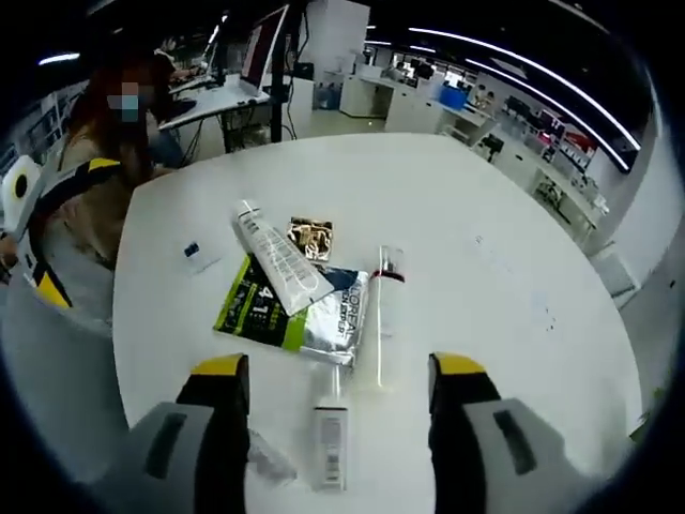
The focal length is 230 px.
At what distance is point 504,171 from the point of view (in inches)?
62.01

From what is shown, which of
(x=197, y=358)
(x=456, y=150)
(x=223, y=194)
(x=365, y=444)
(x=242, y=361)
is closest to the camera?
(x=242, y=361)

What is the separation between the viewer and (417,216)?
381 mm

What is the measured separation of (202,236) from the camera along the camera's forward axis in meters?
0.289

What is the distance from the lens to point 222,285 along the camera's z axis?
0.245 meters

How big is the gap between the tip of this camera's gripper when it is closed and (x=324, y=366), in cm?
9.6

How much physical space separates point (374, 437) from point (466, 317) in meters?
0.189

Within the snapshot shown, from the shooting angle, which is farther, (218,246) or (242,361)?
(218,246)

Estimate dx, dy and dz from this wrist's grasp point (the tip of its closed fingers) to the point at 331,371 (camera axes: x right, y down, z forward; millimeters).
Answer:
(-20, 56, 73)

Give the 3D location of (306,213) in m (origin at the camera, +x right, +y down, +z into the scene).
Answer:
(-0.053, -0.068, 0.346)

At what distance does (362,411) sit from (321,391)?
44 millimetres

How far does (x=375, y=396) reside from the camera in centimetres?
18.8

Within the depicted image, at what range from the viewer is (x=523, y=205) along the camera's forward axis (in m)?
0.539

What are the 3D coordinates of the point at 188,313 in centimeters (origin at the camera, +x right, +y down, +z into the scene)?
(-17.5, 6.5, 21.3)

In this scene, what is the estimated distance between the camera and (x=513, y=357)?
221 millimetres

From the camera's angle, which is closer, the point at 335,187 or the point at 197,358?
the point at 197,358

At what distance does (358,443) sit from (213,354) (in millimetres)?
167

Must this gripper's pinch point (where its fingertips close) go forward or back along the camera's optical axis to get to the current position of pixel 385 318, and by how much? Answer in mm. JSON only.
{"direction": "forward", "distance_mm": 83}

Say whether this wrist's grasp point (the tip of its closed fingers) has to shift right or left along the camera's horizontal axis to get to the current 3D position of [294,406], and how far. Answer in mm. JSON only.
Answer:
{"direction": "left", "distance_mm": 54}

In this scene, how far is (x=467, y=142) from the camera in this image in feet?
5.266

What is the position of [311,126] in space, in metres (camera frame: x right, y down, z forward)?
(-0.371, -1.697, 2.582)

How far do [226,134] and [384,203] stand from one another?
5.139ft

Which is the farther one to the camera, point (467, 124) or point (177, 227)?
point (467, 124)

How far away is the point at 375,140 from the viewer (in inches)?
23.77

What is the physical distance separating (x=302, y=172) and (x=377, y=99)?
11.550 ft

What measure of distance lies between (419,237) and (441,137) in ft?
2.401

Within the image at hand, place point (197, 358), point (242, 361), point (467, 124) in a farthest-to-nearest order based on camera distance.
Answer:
1. point (467, 124)
2. point (197, 358)
3. point (242, 361)
